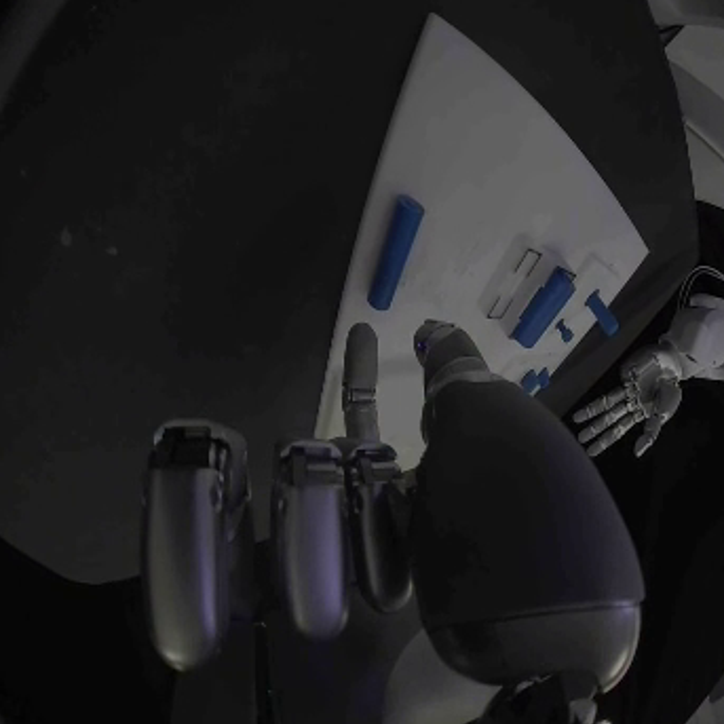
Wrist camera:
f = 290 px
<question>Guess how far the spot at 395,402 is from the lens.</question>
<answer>26.3cm</answer>
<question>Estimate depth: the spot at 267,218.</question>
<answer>12.9cm</answer>
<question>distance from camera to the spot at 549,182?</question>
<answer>14.6cm</answer>
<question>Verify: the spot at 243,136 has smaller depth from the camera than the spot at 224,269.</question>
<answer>yes</answer>
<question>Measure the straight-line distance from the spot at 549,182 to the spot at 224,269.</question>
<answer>19.5cm</answer>
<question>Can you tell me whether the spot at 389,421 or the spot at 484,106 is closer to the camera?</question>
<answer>the spot at 484,106</answer>
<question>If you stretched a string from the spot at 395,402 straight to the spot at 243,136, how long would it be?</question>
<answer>20.9cm</answer>
